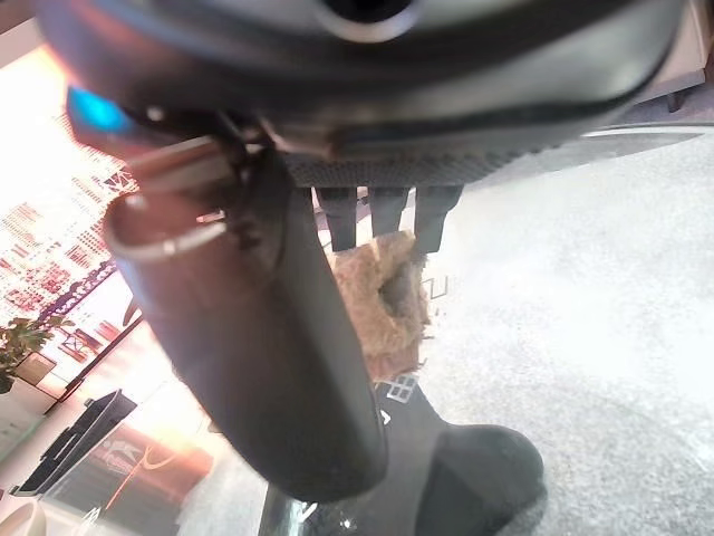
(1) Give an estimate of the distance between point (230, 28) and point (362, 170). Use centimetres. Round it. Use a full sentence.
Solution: As the crow flies, point (230, 28) to point (362, 170) is 4 centimetres.
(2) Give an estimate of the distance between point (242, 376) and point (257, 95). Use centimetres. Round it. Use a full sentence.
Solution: As the crow flies, point (242, 376) to point (257, 95) is 5 centimetres.
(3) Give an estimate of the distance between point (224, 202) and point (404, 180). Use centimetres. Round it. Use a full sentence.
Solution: As the crow flies, point (224, 202) to point (404, 180) is 4 centimetres.
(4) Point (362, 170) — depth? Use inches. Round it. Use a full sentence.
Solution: In this image, the depth of point (362, 170) is roughly 3 inches.
